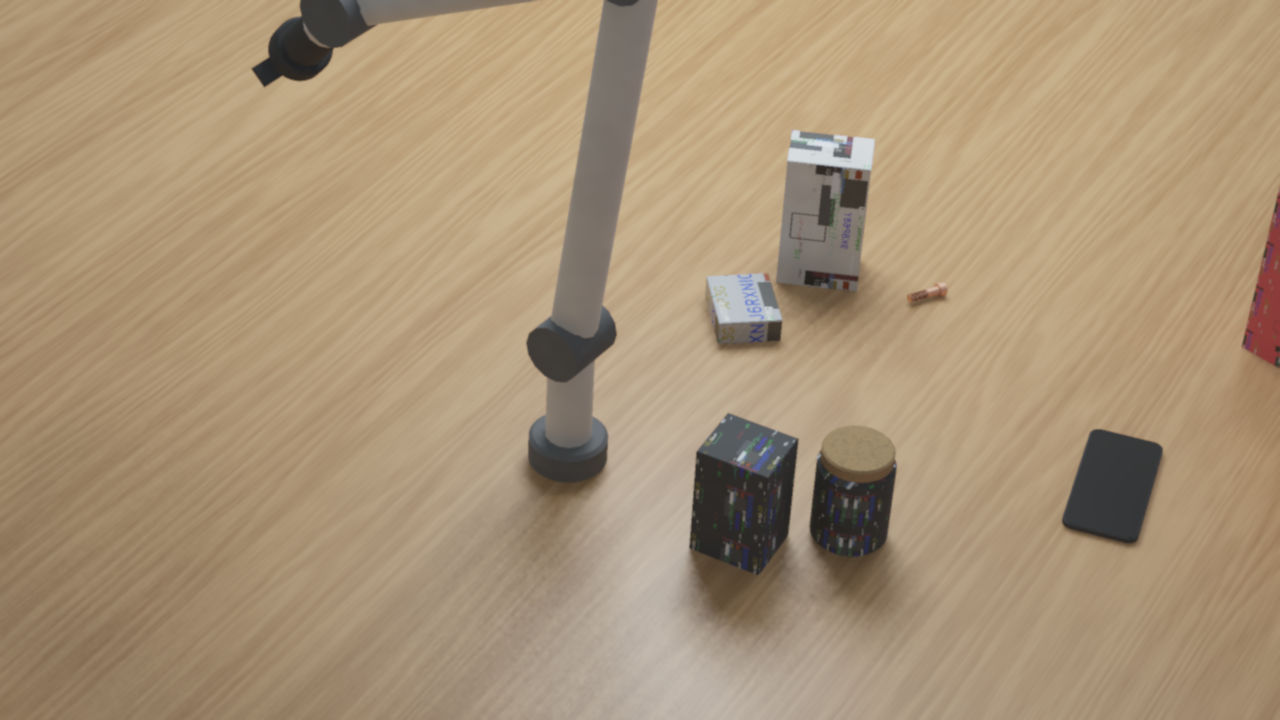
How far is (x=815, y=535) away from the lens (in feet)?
8.374

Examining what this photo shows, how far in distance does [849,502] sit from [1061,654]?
0.245 metres

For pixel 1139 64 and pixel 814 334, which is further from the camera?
pixel 1139 64

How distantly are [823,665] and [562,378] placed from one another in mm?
377

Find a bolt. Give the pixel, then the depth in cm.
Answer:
(930, 292), 287.5 cm

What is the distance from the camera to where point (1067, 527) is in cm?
259.4

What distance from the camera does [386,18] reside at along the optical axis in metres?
2.360

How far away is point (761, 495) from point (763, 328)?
0.375m

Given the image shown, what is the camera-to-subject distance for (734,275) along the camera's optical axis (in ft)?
9.364

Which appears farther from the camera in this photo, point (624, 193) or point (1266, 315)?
point (624, 193)

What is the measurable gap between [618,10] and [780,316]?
620mm

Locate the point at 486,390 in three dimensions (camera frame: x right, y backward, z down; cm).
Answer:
(-16.0, -272.6, 3.2)

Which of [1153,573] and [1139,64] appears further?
[1139,64]

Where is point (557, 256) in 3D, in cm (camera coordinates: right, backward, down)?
(-9.2, -291.6, -11.6)

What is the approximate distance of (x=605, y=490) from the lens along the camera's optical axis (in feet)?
8.566

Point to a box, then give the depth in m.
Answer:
(824, 210), 2.827 m

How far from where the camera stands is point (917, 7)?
3.375 meters

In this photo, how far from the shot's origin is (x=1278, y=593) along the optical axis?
2536mm

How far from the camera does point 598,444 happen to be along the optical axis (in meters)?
2.612
